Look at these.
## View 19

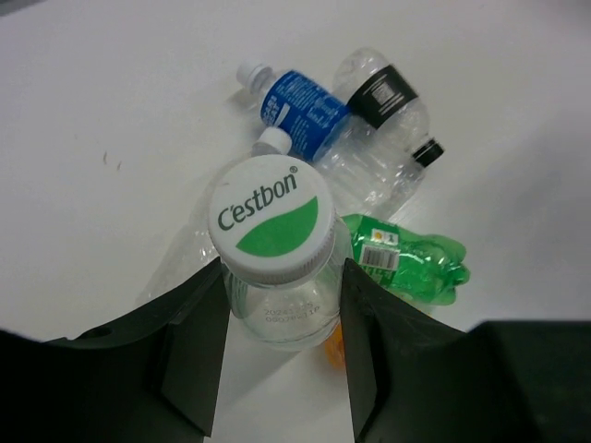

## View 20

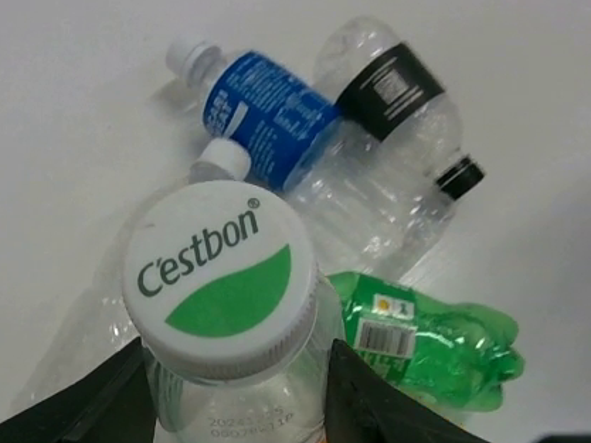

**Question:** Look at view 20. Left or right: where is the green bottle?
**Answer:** Right

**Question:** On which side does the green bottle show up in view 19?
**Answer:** Right

